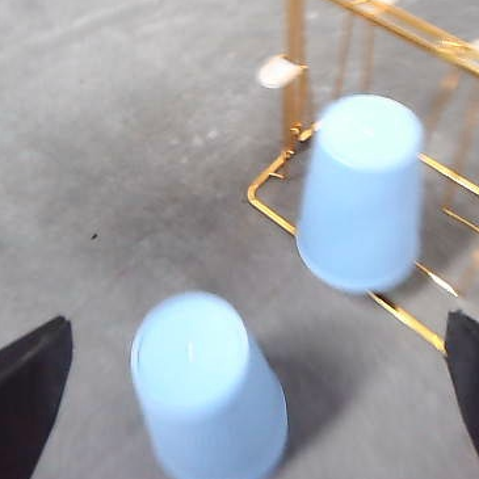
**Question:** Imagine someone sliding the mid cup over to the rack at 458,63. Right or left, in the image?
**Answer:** right

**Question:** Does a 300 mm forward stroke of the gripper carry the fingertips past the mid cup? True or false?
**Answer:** True.

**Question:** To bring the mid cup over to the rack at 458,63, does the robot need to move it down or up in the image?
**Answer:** up

